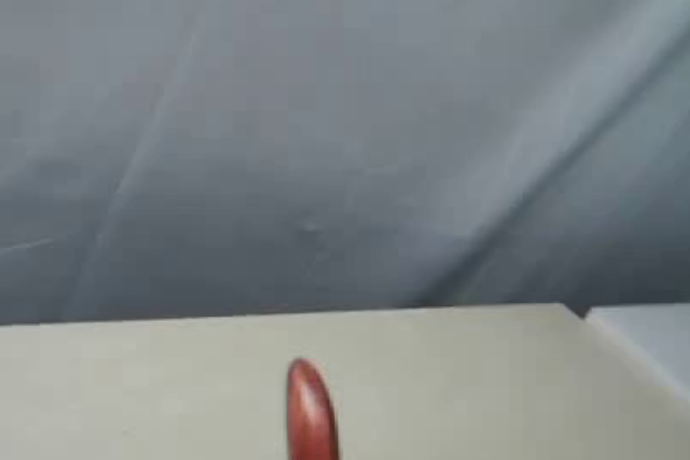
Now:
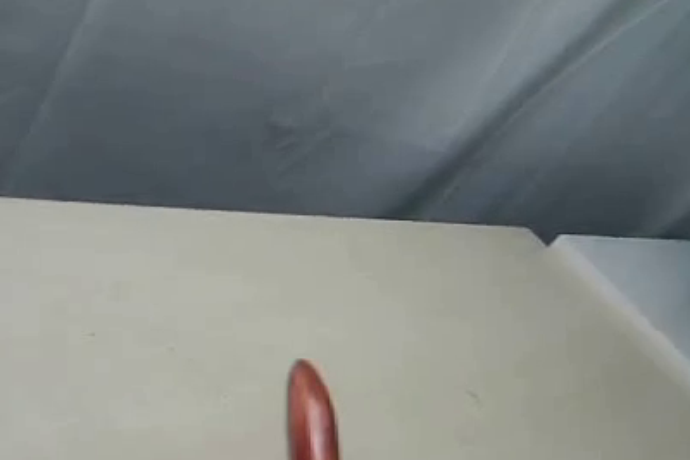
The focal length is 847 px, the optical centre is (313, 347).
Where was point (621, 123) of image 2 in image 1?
[651, 196]
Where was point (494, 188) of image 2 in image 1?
[528, 267]
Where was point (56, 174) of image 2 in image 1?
[115, 290]
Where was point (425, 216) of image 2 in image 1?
[456, 300]
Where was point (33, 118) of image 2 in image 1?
[93, 245]
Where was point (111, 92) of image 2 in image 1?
[157, 218]
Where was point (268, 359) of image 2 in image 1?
[286, 442]
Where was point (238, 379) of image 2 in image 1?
out of view
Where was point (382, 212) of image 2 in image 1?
[418, 297]
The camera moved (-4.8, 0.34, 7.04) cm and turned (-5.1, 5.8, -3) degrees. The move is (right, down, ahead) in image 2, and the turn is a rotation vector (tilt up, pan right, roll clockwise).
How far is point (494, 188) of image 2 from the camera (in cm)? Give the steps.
Match in image 1: (528, 267)
Lens distortion: small
Without the rotation = (528, 267) rotated by (5.1, -5.8, 3) degrees = (446, 202)
Shift in x = 446 - 494 = -48 px
Pixels from centre = 446 - 313 = 133 px
Depth = (focal length * move right - pixels from centre * move ahead) / shift = (847 * (-4.8) - 133 * 7.04) / (-48) = (-4065.6 - 936.32) / (-48) = -5001.92 / (-48) = 104.2 cm
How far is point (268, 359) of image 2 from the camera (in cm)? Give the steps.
Match in image 1: (286, 442)
Lens distortion: small
Without the rotation = (286, 442) rotated by (5.1, -5.8, 3) degrees = (197, 363)
Shift in x = 197 - 268 = -71 px
Pixels from centre = 197 - 313 = -116 px
Depth = (focal length * move right - pixels from centre * move ahead) / shift = (847 * (-4.8) - (-116) * 7.04) / (-71) = (-4065.6 - (-816.64)) / (-71) = -3248.96 / (-71) = 45.8 cm
